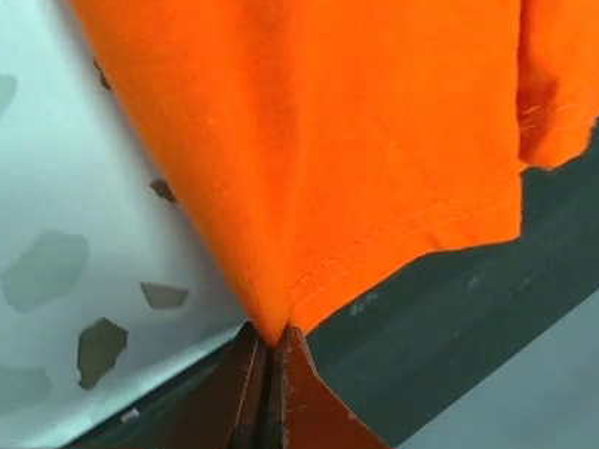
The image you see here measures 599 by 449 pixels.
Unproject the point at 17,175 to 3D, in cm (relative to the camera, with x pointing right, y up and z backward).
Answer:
(-5.0, 0.9, -10.2)

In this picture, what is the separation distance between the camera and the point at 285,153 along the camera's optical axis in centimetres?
12.3

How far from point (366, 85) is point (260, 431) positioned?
0.264 ft

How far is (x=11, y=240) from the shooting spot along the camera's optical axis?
0.351 feet

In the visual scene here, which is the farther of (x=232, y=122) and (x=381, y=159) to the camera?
(x=381, y=159)

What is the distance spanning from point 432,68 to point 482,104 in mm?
19

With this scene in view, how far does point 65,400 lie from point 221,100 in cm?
8.0

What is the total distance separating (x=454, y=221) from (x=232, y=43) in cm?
8.4

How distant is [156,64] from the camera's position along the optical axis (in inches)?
3.91

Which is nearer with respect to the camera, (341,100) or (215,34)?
(215,34)

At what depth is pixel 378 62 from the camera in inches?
5.09

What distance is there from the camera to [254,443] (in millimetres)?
77

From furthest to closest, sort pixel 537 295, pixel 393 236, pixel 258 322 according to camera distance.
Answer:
pixel 537 295 → pixel 393 236 → pixel 258 322

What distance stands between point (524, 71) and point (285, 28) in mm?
78

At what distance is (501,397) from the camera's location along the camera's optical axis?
0.931ft

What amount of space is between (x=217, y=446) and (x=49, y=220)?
2.33 inches

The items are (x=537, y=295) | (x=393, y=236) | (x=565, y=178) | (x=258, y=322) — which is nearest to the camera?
(x=258, y=322)

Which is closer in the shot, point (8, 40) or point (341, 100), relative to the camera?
point (8, 40)

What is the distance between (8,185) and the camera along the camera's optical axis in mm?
102

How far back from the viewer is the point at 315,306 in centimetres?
15.0

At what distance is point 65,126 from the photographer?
102 millimetres

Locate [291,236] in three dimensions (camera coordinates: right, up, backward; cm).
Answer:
(-0.2, -0.3, -13.5)

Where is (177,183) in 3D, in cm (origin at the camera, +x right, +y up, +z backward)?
(-2.4, 0.8, -11.3)
